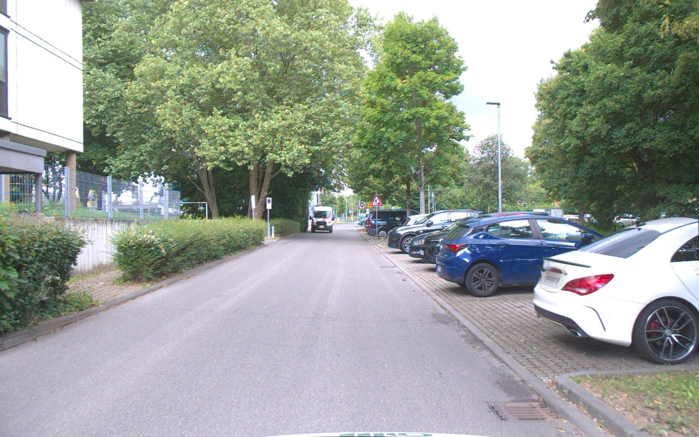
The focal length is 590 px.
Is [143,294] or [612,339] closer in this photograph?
[612,339]

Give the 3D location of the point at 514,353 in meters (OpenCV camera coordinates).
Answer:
(1.80, 1.49, 6.65)

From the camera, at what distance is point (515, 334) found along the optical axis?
25.3ft

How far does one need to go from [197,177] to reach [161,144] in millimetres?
12273

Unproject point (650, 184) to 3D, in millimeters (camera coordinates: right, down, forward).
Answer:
(14034, -1402, 27987)

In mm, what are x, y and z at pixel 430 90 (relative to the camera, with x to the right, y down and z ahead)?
(3942, -6156, 30641)

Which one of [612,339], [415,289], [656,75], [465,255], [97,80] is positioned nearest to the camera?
[612,339]

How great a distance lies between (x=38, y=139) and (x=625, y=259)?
17.4 meters

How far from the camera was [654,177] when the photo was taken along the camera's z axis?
28.4m

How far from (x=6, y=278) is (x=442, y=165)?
100 feet

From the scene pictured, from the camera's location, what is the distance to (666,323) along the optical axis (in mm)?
6005

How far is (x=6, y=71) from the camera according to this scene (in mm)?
16541

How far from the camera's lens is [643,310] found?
5947 mm

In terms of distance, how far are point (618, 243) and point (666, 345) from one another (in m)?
1.22

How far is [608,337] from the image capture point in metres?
6.02

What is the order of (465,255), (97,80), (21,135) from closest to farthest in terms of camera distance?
1. (465,255)
2. (21,135)
3. (97,80)

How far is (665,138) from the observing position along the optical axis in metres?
22.8

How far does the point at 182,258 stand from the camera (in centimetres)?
1435

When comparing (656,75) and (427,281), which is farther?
(656,75)

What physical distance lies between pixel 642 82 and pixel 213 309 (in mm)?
19672

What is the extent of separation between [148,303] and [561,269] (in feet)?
23.8

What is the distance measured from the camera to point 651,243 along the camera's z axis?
632 centimetres
